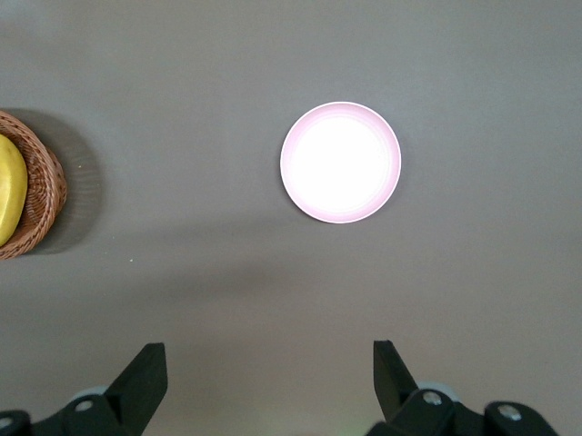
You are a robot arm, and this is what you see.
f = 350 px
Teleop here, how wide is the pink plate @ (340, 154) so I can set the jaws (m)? About 0.194 m across.
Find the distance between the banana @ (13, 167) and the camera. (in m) Somewhere near 0.555 m.
